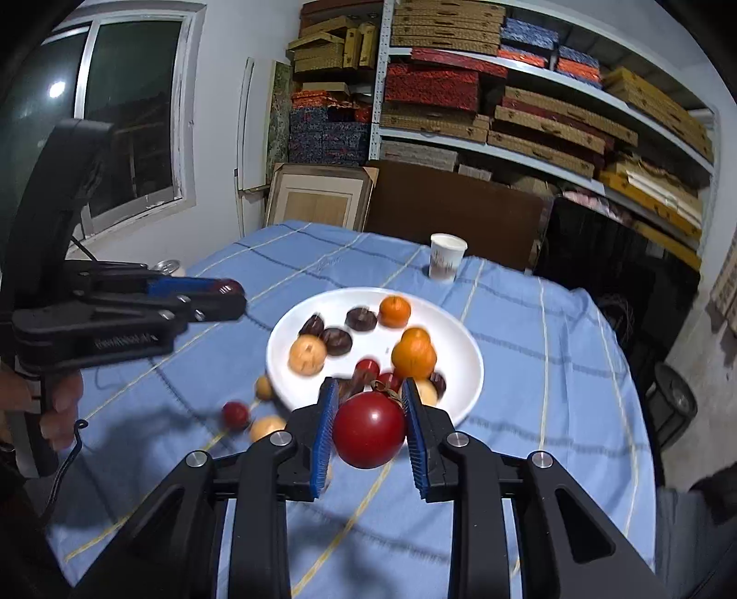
Operator: Write the position of the paper cup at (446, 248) relative to the camera as x, y, z, in inches, using the axes x right, y forward, z up.
Robot: (5.5, 19.8, 4.8)
